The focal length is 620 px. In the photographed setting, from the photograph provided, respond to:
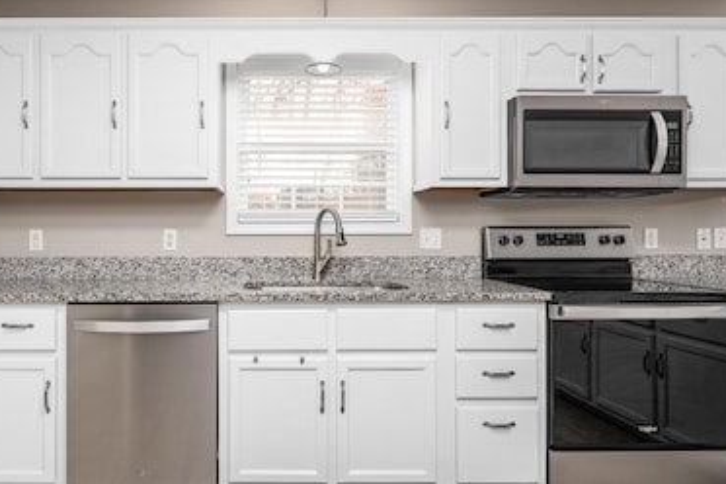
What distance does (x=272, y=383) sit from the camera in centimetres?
257

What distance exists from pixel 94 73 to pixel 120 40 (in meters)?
0.20

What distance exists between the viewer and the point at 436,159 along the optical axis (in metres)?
2.98

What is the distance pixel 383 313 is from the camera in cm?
262

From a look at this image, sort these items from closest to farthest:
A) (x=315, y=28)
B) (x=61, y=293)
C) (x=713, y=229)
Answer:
(x=61, y=293) → (x=315, y=28) → (x=713, y=229)

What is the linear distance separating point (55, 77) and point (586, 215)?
276 cm

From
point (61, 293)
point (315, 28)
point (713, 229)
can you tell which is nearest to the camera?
point (61, 293)

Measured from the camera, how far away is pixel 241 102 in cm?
318

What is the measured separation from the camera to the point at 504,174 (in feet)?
9.89

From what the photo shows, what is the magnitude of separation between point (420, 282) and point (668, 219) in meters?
1.36

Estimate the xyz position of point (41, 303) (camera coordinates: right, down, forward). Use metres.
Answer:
(-1.32, 0.25, 2.41)

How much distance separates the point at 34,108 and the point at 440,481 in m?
2.45

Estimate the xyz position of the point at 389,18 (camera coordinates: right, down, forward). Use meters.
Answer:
(0.11, -1.06, 2.93)

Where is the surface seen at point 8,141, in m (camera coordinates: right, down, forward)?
(-1.66, -0.47, 2.70)

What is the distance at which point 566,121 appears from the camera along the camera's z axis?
116 inches

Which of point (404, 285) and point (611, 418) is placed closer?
point (611, 418)

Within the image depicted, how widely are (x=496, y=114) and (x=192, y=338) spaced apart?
173 cm

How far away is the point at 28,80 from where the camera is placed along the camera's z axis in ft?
8.84

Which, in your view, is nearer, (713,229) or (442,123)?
(442,123)

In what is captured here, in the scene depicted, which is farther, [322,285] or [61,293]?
[322,285]

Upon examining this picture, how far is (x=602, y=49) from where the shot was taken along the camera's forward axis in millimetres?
3032

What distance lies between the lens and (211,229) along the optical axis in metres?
3.18

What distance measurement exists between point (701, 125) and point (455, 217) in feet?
3.89
